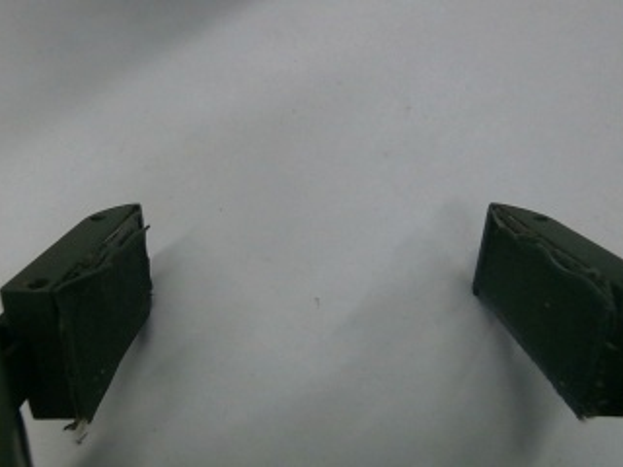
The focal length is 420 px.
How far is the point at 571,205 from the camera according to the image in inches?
4.66

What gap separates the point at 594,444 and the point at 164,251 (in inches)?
4.16

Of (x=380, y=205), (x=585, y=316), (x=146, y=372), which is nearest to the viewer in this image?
(x=585, y=316)

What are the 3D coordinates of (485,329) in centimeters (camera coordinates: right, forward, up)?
(4.1, 10.2, -2.3)

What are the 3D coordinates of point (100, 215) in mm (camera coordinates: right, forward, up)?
(-42, 82, 4)

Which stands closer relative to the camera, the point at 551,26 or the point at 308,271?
the point at 308,271

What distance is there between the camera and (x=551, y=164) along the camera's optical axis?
0.408 ft

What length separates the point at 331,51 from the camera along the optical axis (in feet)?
0.46

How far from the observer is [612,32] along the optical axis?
0.15 m

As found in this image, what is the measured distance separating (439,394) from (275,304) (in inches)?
1.64

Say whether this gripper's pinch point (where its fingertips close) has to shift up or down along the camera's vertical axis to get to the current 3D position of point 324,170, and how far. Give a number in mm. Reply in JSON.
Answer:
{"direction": "up", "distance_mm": 20}

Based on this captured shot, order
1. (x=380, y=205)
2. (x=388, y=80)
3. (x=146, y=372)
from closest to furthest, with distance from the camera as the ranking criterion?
(x=146, y=372)
(x=380, y=205)
(x=388, y=80)

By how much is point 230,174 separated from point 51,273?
61 mm

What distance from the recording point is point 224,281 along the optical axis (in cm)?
10.3

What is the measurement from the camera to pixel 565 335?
0.07 metres

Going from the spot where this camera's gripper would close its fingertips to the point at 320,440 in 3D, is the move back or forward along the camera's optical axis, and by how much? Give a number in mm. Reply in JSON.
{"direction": "back", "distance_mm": 23}

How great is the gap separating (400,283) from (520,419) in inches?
1.51

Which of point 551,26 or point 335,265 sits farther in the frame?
point 551,26

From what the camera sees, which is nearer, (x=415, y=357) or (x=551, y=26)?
(x=415, y=357)

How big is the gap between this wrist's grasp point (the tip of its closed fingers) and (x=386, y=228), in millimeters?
17

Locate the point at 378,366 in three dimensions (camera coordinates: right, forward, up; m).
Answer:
(0.015, 0.096, -0.030)

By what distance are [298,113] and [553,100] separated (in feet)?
0.26

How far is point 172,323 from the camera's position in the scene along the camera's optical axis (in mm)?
98

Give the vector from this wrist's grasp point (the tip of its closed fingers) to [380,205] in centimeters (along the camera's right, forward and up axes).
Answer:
(1.5, 0.3, 1.0)

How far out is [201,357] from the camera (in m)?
0.10

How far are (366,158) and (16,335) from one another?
93 mm

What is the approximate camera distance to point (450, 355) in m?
0.10
